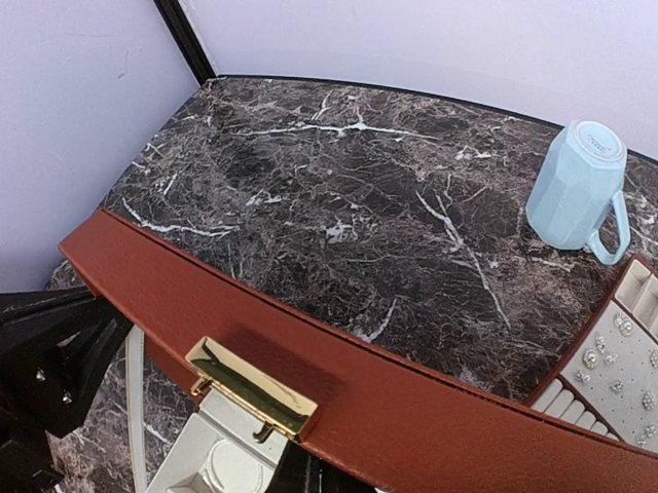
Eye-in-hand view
Measured point to point, the slotted tray at column 576, row 404 and the gold clasp at column 250, row 388 are 27 centimeters apart.
Relative to the camera, the slotted tray at column 576, row 404 sits at a depth of 21 centimeters.
Given the gold clasp at column 250, row 388 and the spot at pixel column 564, row 184, the farther one from the lens is the spot at pixel column 564, row 184.
The spot at pixel column 273, row 253 is at a depth of 37 centimeters.
Weighing the spot at pixel column 175, row 172 against the spot at pixel column 487, row 382 for camera distance, the nearer is the spot at pixel column 487, row 382.
The range from the camera to the spot at pixel column 518, row 168 is 35 centimeters.
